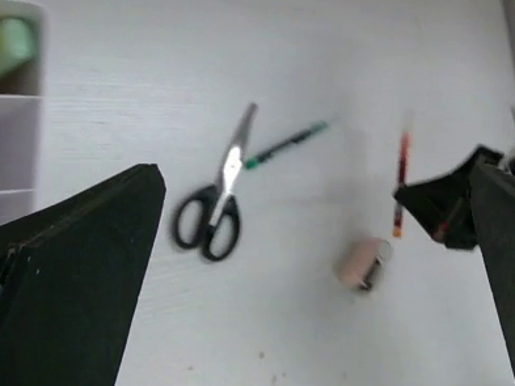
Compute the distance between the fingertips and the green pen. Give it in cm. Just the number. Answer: 41.8
